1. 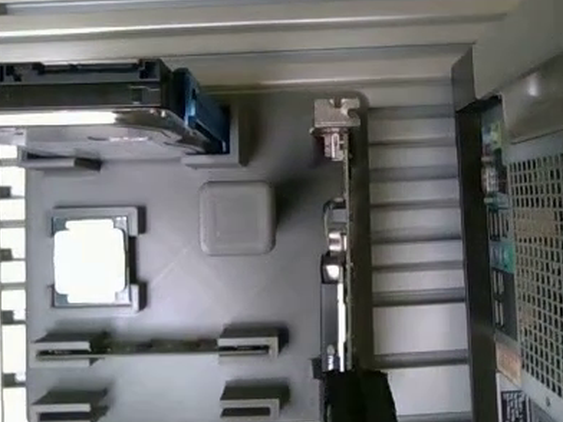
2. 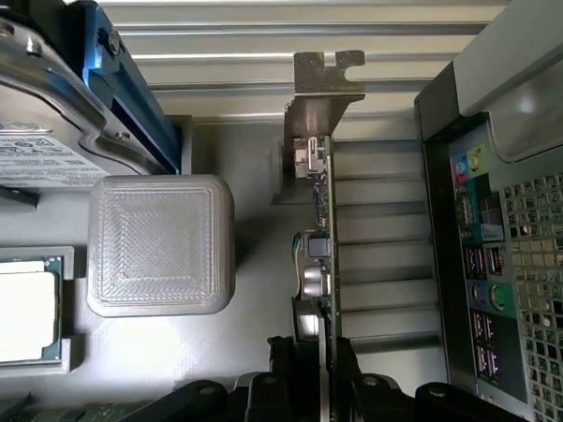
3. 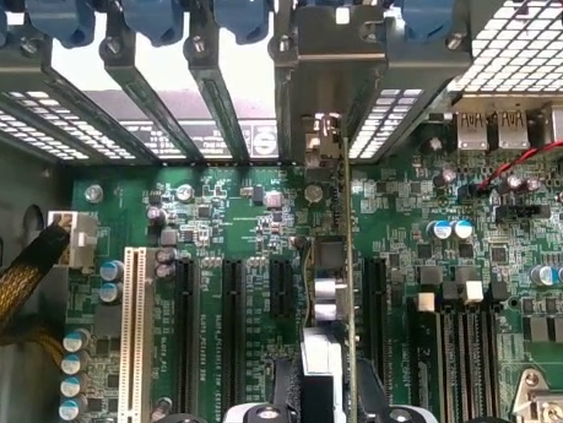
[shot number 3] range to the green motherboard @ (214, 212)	22.1 centimeters
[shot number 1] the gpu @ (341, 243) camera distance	28.3 centimeters
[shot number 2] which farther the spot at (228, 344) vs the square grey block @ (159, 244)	The spot at (228, 344)
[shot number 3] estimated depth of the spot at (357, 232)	22.0 centimeters
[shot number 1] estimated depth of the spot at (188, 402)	35.8 centimeters
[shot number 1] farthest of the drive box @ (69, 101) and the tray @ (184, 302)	The tray
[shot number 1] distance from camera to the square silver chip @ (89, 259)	34.9 centimeters
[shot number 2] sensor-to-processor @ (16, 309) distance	18.5 centimeters
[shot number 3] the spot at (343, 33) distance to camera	11.3 centimeters
